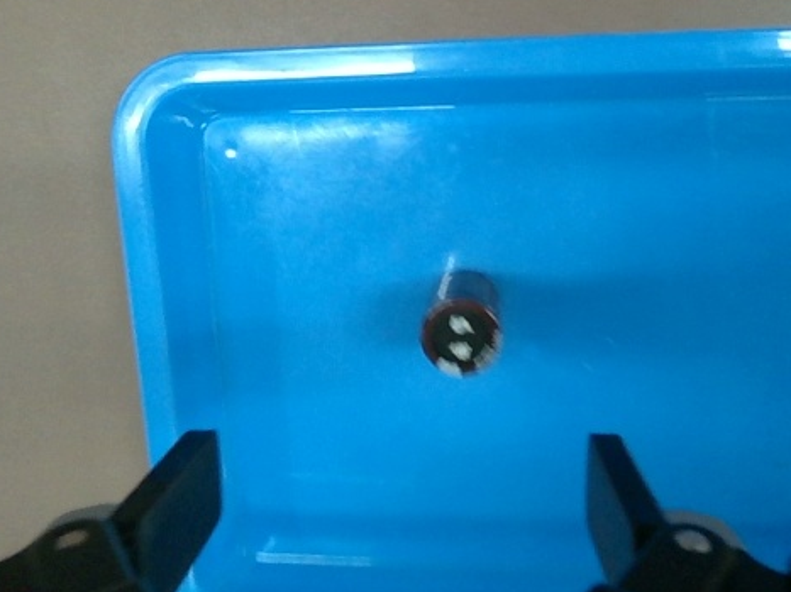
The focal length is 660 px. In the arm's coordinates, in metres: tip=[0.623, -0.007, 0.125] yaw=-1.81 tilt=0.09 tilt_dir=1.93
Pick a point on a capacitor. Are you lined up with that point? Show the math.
Capacitor: pixel (461, 330)
Where the gripper would land: (432, 359)
Error right in the image ≈ 0.011 m
Error up in the image ≈ 0.011 m
Image right, in the arm's axes = (cos(yaw), sin(yaw)) = (cos(-1.81), sin(-1.81)) = (-0.237, -0.972)
Image up, in the arm's axes = (-sin(yaw), cos(yaw)) = (0.972, -0.237)
Move = error right × image right + error up × image up = 0.011 × (-0.237, -0.972) + 0.011 × (0.972, -0.237) = (0.008, -0.013) m
Goal = tip + move = (0.623, -0.007) + (0.008, -0.013) = (0.631, -0.020) m
Length of the move = √(0.008² + (-0.013)²) = 0.015 m
Lined up (within 0.02 m)? 0.015 < 0.02, so yes
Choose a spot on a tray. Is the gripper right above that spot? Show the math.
Tray: pixel (143, 235)
Where the gripper would land: (432, 359)
Error right in the image ≈ -0.118 m
Error up in the image ≈ 0.045 m
Image right, in the arm's axes = (cos(yaw), sin(yaw)) = (cos(-1.81), sin(-1.81)) = (-0.237, -0.972)
Image up, in the arm's axes = (-sin(yaw), cos(yaw)) = (0.972, -0.237)
Move = error right × image right + error up × image up = -0.118 × (-0.237, -0.972) + 0.045 × (0.972, -0.237) = (0.072, 0.104) m
Goal = tip + move = (0.623, -0.007) + (0.072, 0.104) = (0.695, 0.097) m
Length of the move = √(0.072² + 0.104²) = 0.126 m
Lined up (within 0.02 m)? 0.126 ≥ 0.02, so no
